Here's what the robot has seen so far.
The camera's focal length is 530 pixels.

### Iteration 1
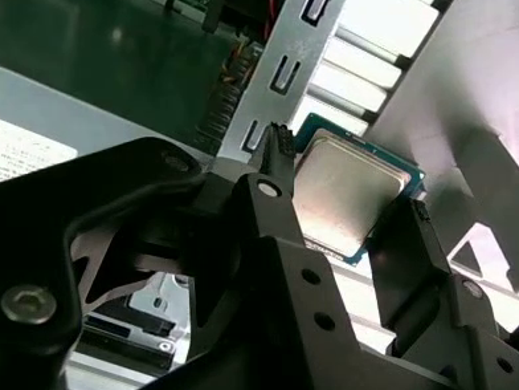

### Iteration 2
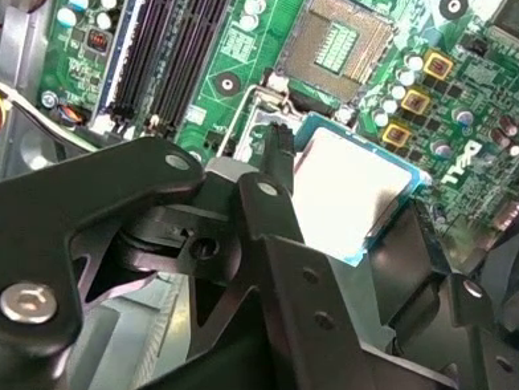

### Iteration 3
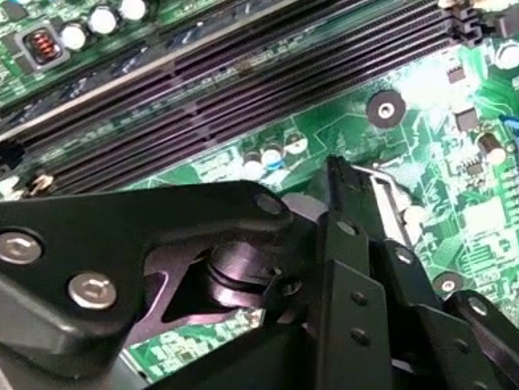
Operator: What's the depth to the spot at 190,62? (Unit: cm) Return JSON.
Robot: {"result_cm": 14.8}
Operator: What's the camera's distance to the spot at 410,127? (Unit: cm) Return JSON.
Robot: {"result_cm": 16.3}
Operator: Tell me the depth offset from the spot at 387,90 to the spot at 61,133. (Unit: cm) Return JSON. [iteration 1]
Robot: {"result_cm": -14.4}
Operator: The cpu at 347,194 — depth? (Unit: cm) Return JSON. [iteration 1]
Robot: {"result_cm": 14.7}
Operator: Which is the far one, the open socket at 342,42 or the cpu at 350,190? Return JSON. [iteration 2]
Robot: {"result": "open socket"}
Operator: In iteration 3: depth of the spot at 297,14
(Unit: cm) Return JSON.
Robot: {"result_cm": 14.3}
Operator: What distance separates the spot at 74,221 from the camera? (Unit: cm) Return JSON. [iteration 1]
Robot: {"result_cm": 8.4}
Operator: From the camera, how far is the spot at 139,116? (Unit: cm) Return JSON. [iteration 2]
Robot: {"result_cm": 25.3}
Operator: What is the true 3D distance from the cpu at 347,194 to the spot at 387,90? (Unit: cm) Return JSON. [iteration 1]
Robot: {"result_cm": 20.5}
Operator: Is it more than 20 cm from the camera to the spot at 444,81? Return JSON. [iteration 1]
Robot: {"result": true}
